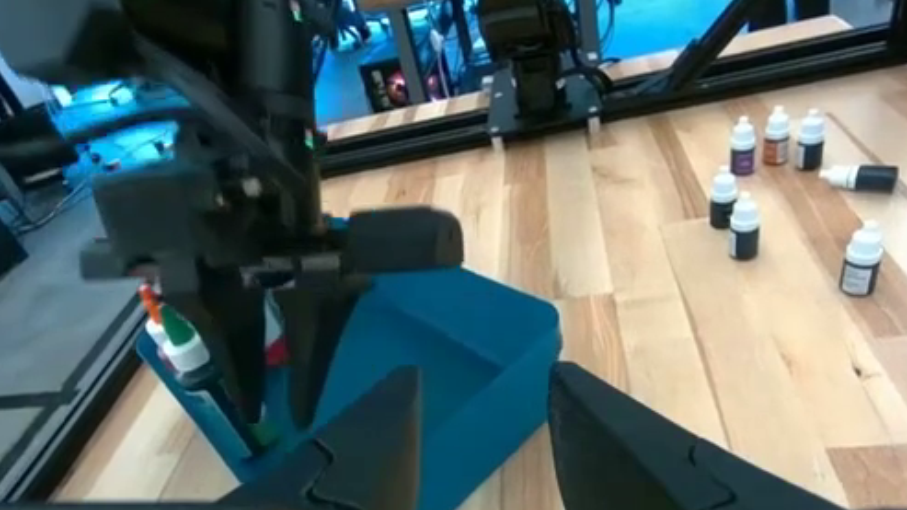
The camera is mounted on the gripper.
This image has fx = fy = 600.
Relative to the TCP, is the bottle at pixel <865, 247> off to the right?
Yes
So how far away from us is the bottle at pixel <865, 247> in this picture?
Approximately 34.9cm
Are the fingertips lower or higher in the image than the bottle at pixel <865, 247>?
Lower
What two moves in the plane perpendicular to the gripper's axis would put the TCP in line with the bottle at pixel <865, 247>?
24.4cm to the right, 4.1cm down
